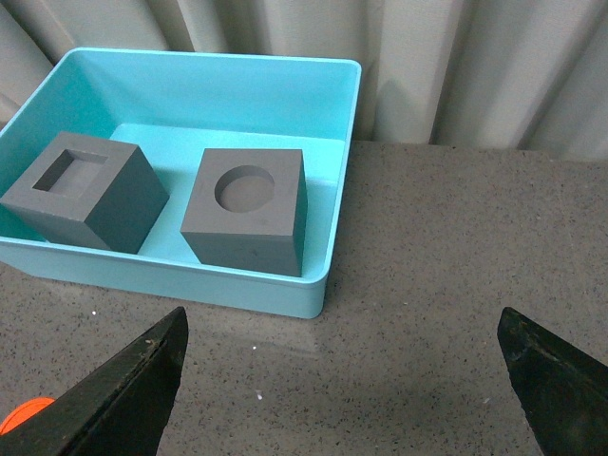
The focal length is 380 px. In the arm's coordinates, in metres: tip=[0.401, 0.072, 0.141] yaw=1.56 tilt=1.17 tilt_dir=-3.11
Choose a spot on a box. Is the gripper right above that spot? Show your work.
Box: at (178, 104)
Spot straight below the gripper: (342, 442)
Error right in the picture ≈ -0.176 m
Error up in the picture ≈ 0.340 m
Picture right, in the arm's axes = (cos(yaw), sin(yaw)) = (cos(1.56), sin(1.56)) = (0.011, 1.000)
Picture up, in the arm's axes = (-sin(yaw), cos(yaw)) = (-1.000, 0.011)
Move = error right * picture right + error up * picture up = -0.176 * (0.011, 1.000) + 0.340 * (-1.000, 0.011) = (-0.342, -0.172) m
Goal = tip + move = (0.401, 0.072) + (-0.342, -0.172) = (0.059, -0.100) m
Distance to move = sqrt((-0.342)^2 + (-0.172)^2) = 0.383 m
Lined up (within 0.02 m)? 0.383 >= 0.02, so no
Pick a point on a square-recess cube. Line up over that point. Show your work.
Square-recess cube: at (91, 192)
Spot straight below the gripper: (342, 442)
Error right in the picture ≈ -0.205 m
Error up in the picture ≈ 0.176 m
Picture right, in the arm's axes = (cos(yaw), sin(yaw)) = (cos(1.56), sin(1.56)) = (0.011, 1.000)
Picture up, in the arm's axes = (-sin(yaw), cos(yaw)) = (-1.000, 0.011)
Move = error right * picture right + error up * picture up = -0.205 * (0.011, 1.000) + 0.176 * (-1.000, 0.011) = (-0.178, -0.203) m
Goal = tip + move = (0.401, 0.072) + (-0.178, -0.203) = (0.223, -0.131) m
Distance to move = sqrt((-0.178)^2 + (-0.203)^2) = 0.270 m
Lined up to begin with (within 0.02 m)? 0.270 >= 0.02, so no
